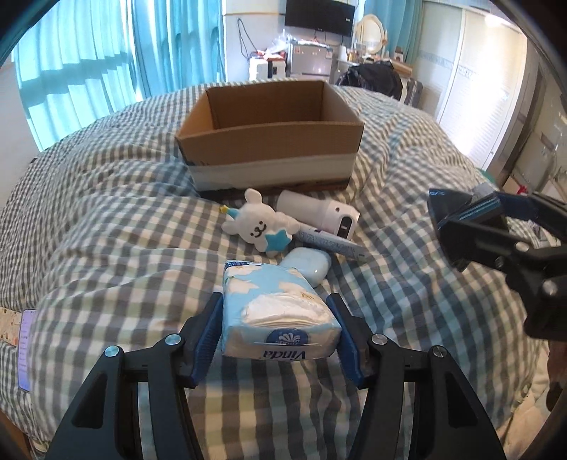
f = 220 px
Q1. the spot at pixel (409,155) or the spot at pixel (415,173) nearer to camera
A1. The spot at pixel (415,173).

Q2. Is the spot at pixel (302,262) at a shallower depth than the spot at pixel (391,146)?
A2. Yes.

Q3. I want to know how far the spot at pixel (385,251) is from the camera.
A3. 20.9 centimeters.

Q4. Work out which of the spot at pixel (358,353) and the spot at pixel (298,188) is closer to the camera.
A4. The spot at pixel (358,353).

